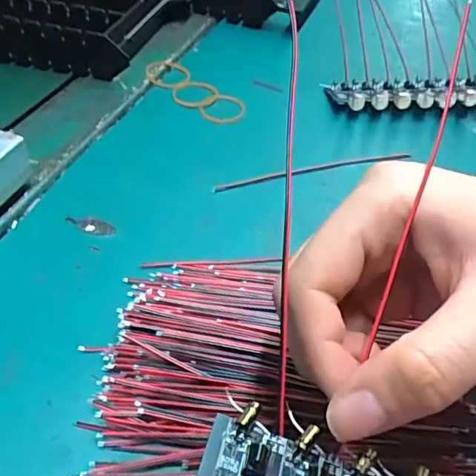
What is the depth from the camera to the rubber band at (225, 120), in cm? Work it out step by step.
Opposite edges: (199, 107), (244, 115)
True size parallel to the image plane ≈ 3.1 cm
Apparent size = √((244 - 199)² + (115 - 107)²) = 46 px
Focal length ≈ 510 px
Distance = focal length × true size / apparent size = 510 × 3.1 / 46 = 34.4 cm
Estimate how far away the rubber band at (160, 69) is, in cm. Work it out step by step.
Opposite edges: (146, 68), (190, 80)
True size parallel to the image plane ≈ 3.3 cm
Apparent size = √((190 - 146)² + (80 - 68)²) = 46 px
Distance = focal length × true size / apparent size = 510 × 3.3 / 46 = 36.6 cm
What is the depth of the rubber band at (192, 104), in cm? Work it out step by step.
Opposite edges: (171, 90), (219, 95)
True size parallel to the image plane ≈ 3.3 cm
Apparent size = √((219 - 171)² + (95 - 90)²) = 48 px
Distance = focal length × true size / apparent size = 510 × 3.3 / 48 = 35.1 cm
